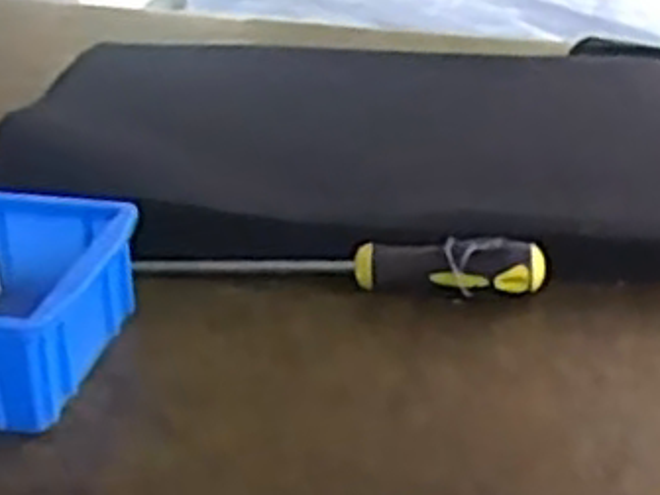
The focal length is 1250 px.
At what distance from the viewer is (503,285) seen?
2.331 ft

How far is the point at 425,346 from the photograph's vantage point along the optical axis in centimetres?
67.2

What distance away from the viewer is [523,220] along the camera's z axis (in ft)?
2.43

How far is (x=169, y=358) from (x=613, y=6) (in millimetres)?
1789

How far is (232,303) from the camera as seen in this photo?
71.0 centimetres

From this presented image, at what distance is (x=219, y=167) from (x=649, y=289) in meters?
0.28

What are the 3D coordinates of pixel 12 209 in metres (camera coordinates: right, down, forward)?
(-0.164, -0.020, 0.676)

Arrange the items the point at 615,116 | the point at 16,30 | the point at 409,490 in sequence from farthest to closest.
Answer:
the point at 16,30 → the point at 615,116 → the point at 409,490

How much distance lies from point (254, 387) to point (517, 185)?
248mm

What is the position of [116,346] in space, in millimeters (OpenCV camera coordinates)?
(-110, 52, 666)

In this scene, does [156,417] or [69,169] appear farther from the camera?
[69,169]

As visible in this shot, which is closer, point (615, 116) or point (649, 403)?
point (649, 403)

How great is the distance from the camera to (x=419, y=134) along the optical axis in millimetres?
845

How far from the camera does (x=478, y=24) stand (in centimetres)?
234.1

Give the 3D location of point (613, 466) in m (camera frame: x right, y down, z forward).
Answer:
(0.133, 0.103, 0.570)

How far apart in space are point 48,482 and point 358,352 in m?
0.18

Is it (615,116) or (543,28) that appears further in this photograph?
(543,28)

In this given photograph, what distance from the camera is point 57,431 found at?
1.959 feet

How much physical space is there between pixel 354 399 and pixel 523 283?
142 millimetres

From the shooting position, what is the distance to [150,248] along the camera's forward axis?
2.359 ft

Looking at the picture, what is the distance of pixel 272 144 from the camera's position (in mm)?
849

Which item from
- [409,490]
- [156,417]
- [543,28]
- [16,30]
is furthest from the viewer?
[543,28]

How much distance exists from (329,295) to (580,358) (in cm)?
14.7
